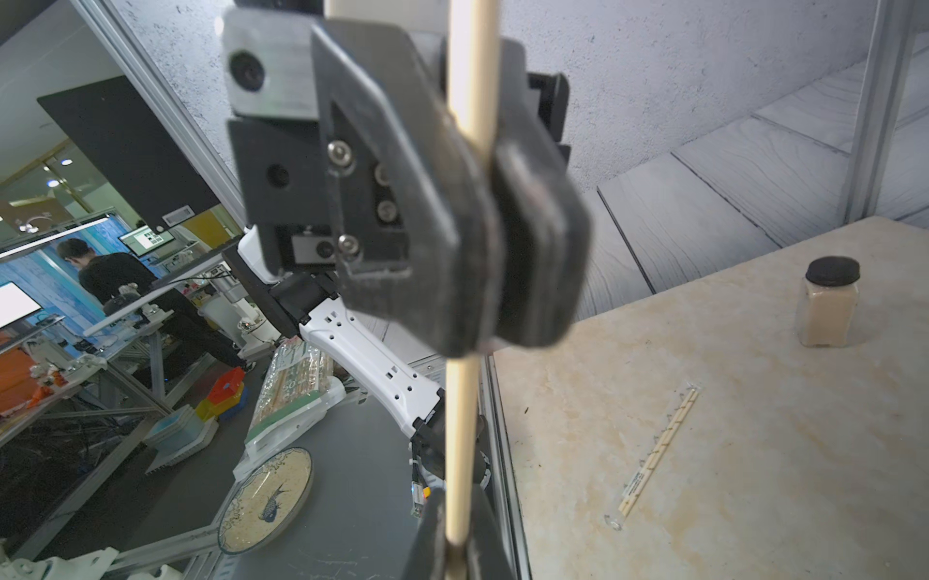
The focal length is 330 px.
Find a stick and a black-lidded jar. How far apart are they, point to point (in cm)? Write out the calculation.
Stick: at (454, 553), depth ≈ 7.2 cm
Black-lidded jar: at (829, 306), depth ≈ 38.5 cm
Offset in the image plane ≈ 44.4 cm
Depth offset = 38.5 - 7.2 = 31.3 cm
Distance = √(offset in the image plane² + depth offset²) = √(44.4² + 31.3²) = 54.3 cm
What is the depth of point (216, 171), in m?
0.551
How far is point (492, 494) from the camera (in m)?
0.442
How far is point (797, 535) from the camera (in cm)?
30.1
